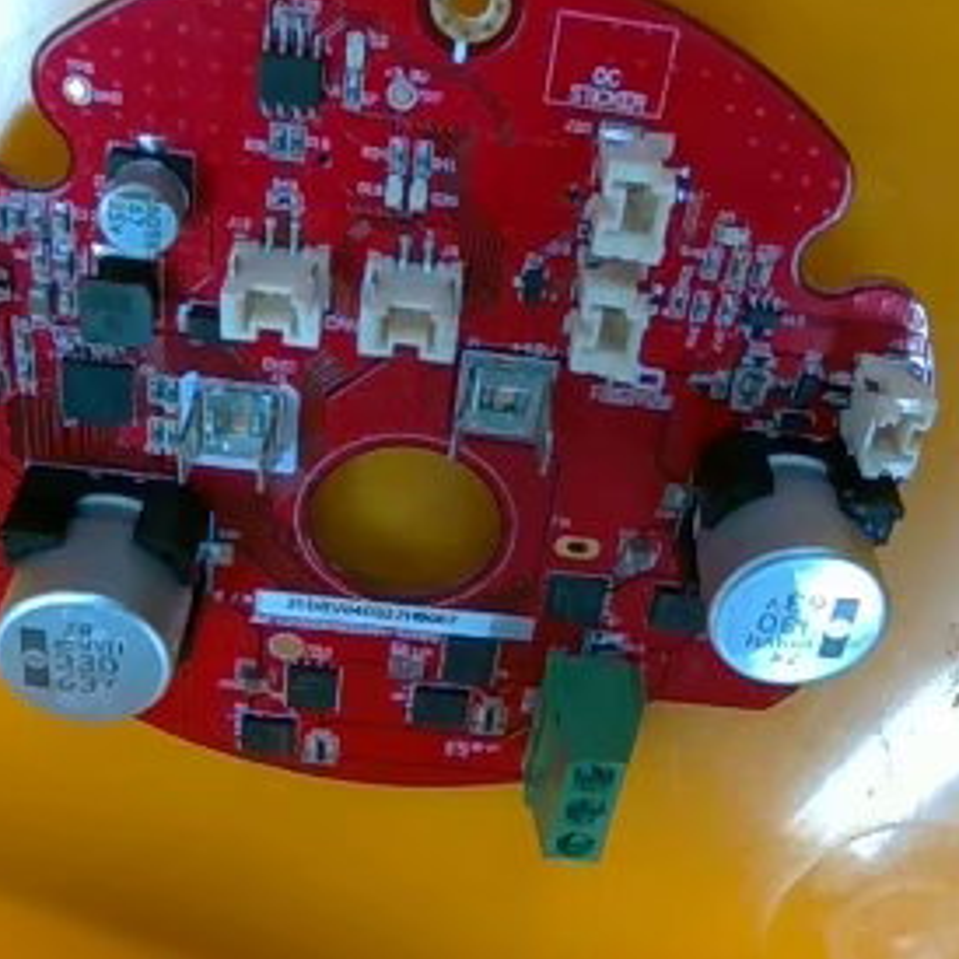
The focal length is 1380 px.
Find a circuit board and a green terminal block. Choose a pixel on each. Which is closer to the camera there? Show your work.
Circuit board: pixel (257, 232), depth: about 11.4 cm
Green terminal block: pixel (586, 729), depth: about 13.6 cm
Depths: 11.4 < 13.6
Closer to the camera: circuit board
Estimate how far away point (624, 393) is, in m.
0.124
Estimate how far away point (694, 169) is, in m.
0.112
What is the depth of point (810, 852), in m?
0.166
